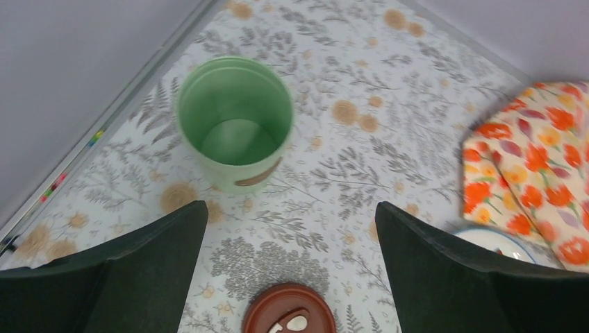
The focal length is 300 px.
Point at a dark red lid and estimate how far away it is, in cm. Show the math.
Pixel: (289, 301)
Edges: (249, 308), (328, 308)
Apparent size = 328 - 249 = 79 px
Real size ~ 9.7 cm
Depth = focal length * real size / apparent size = 300 * 9.7 / 79 = 36.8 cm
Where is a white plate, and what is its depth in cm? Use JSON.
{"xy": [492, 239], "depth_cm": 42.9}
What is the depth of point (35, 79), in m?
0.308
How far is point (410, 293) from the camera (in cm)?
10.7
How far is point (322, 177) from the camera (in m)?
0.421
